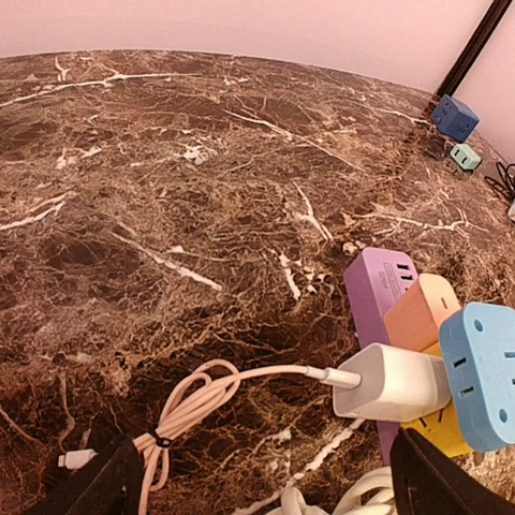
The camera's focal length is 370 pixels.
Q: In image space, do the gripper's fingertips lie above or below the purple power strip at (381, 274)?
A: below
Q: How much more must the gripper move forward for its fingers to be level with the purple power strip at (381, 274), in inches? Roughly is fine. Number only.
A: 7
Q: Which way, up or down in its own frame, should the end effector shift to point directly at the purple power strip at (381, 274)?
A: down
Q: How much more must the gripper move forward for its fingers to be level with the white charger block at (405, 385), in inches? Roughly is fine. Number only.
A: 2
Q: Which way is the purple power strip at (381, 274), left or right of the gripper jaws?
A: right
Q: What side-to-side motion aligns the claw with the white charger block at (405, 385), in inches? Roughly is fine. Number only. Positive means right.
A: 2
